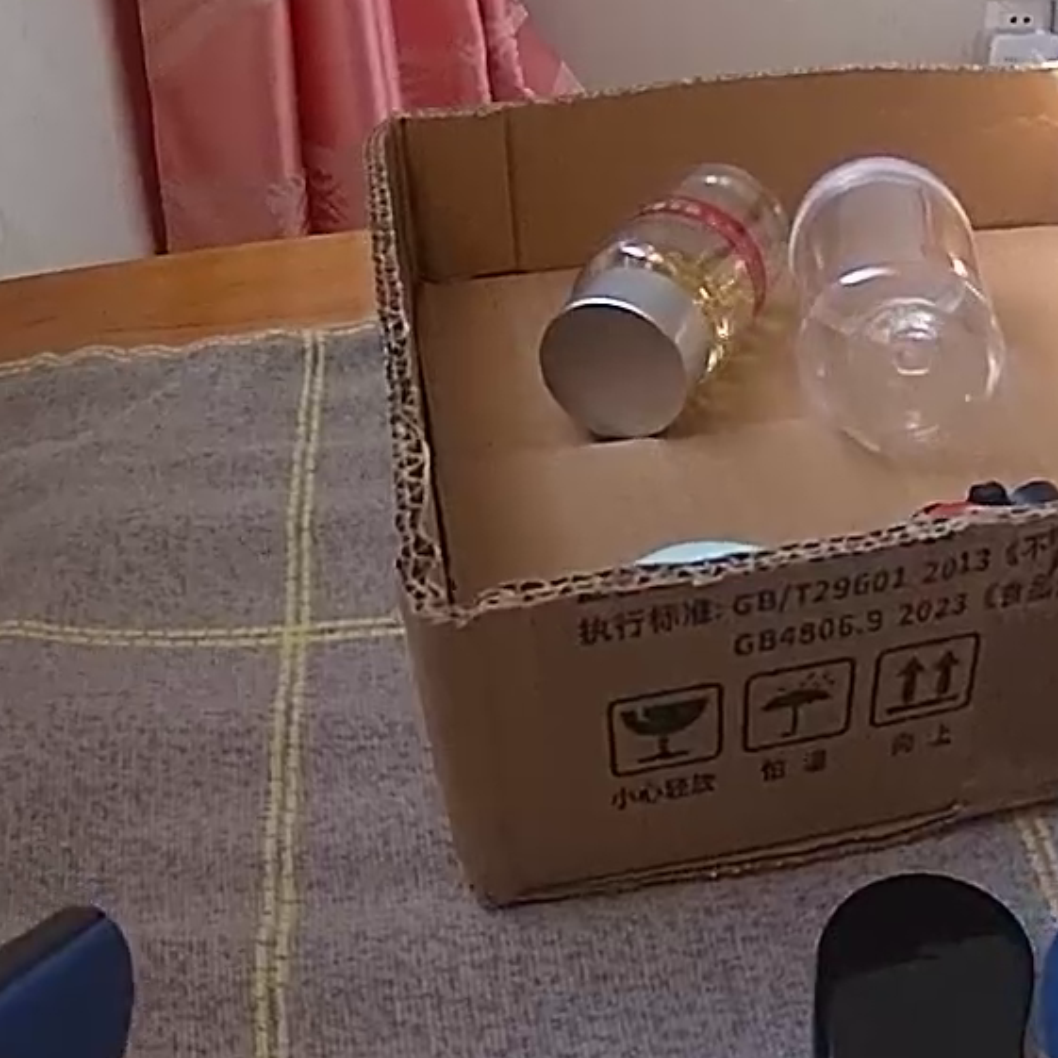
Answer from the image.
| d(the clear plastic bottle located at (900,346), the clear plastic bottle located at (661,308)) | 62 mm |
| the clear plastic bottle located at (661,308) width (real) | 42 mm |
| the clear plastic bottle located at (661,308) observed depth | 344 mm |
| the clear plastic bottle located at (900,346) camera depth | 348 mm |
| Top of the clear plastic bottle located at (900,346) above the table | 59 mm |
